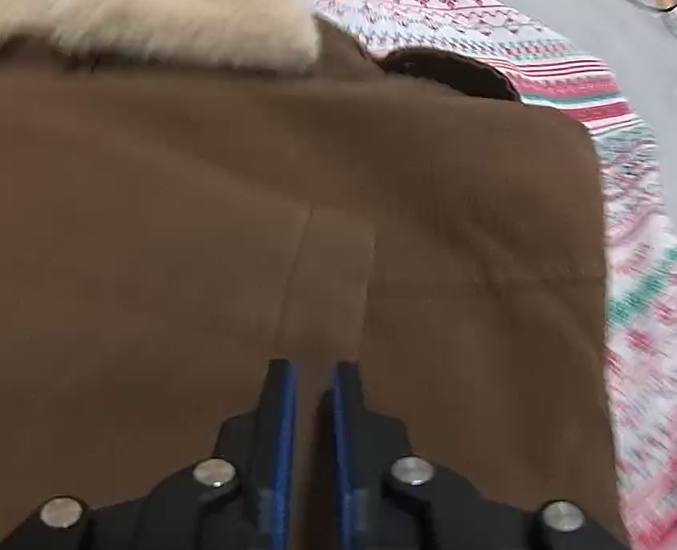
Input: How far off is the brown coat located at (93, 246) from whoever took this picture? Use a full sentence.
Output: The distance from the camera to the brown coat located at (93, 246) is 144 millimetres.
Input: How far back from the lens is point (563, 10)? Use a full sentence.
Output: The z-distance from the camera to point (563, 10) is 561 millimetres.
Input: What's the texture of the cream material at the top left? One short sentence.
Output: It looks fluffy, like fleece or fur.
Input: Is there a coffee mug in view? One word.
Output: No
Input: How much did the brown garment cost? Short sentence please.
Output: I can't tell its price from a photo.
